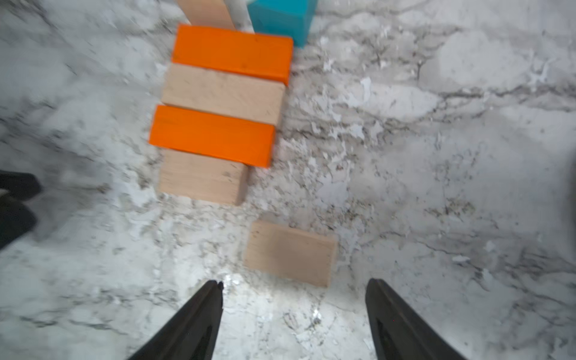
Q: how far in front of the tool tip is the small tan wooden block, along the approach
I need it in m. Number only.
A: 0.037
